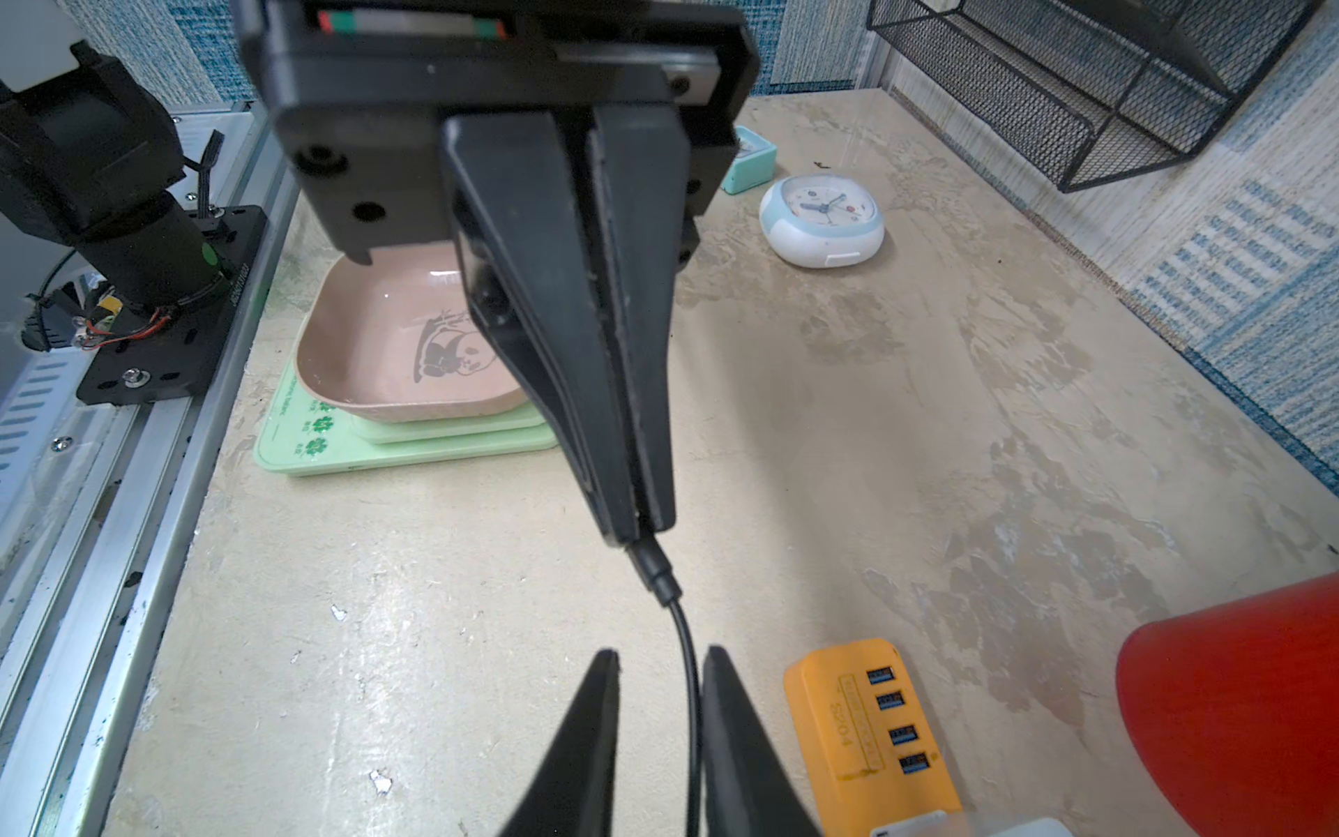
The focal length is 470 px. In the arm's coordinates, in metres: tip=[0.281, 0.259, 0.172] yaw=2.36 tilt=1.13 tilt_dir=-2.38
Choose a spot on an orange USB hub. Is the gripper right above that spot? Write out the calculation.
Orange USB hub: pixel (881, 780)
Going straight down, the gripper lands at: (638, 757)
Gap right in the image ~ 0.101 m
Gap up in the image ~ -0.008 m
Image right, in the arm's axes = (cos(yaw), sin(yaw)) = (cos(2.36), sin(2.36)) = (-0.710, 0.704)
Image up, in the arm's axes = (-sin(yaw), cos(yaw)) = (-0.704, -0.710)
Move = gap right * image right + gap up * image up = 0.101 * (-0.710, 0.704) + (-0.008) * (-0.704, -0.710) = (-0.066, 0.077) m
New position = tip + move = (0.281, 0.259) + (-0.066, 0.077) = (0.215, 0.336) m
Length of the move = sqrt((-0.066)**2 + 0.077**2) = 0.101 m
Lined up (within 0.02 m)? 0.101 >= 0.02, so no
